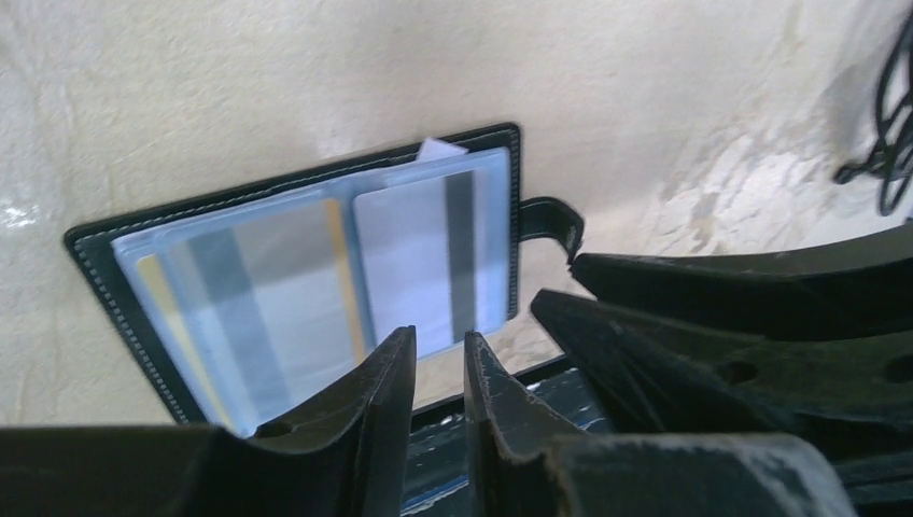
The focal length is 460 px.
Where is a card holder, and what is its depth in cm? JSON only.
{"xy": [210, 301], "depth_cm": 15.2}
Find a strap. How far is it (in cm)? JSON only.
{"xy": [549, 220], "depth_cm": 22.4}
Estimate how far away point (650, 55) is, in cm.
21.3
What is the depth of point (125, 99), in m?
0.126
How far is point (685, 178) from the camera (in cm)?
27.3
